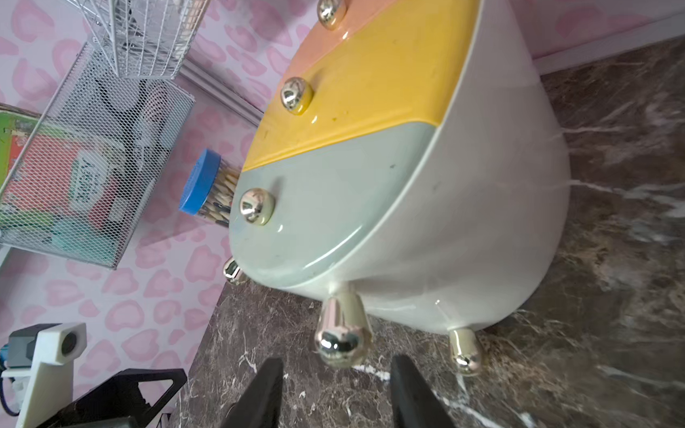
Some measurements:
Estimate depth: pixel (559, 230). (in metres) Looks like 0.199 m.
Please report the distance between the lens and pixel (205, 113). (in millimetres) Maybe 645 mm.
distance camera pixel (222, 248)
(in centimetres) Depth: 70.1 cm.
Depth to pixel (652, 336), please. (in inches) Pixel (652, 336) sits about 6.2 in away.
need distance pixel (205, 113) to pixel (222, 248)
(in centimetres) approx 31.5 cm
